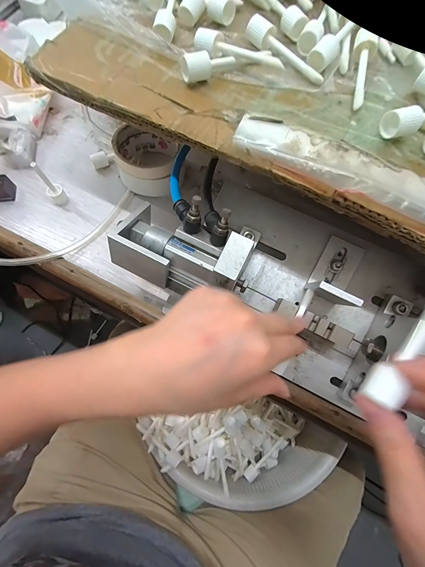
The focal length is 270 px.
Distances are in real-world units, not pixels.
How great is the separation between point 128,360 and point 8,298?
1.019m

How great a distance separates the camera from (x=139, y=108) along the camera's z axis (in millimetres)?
223

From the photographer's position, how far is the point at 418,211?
17.0cm

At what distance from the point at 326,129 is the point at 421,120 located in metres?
0.062

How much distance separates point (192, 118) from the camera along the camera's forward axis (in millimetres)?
218

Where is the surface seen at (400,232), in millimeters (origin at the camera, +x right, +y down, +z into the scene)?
(129, -35, 185)

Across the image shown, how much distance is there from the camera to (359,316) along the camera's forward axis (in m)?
0.269

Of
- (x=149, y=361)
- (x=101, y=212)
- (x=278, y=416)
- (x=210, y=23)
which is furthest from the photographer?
(x=278, y=416)

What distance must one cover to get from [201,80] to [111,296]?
22.8cm

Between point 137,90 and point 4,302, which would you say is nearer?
point 137,90

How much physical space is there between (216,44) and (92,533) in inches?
19.47

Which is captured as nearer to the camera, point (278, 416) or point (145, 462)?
point (145, 462)

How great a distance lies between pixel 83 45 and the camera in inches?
9.92

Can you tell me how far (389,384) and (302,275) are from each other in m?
0.145

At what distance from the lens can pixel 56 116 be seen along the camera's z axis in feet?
1.329

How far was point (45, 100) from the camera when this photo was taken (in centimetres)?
38.1

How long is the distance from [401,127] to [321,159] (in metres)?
0.066

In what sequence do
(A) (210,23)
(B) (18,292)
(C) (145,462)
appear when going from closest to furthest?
(A) (210,23) < (C) (145,462) < (B) (18,292)

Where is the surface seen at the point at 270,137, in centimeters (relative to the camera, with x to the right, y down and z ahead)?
(4.1, -10.5, 19.4)

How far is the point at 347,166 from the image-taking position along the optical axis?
0.181 meters

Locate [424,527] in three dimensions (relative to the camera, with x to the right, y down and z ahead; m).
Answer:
(0.095, 0.109, 0.121)

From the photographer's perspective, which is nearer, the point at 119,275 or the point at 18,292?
the point at 119,275

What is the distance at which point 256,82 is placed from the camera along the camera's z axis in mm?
230
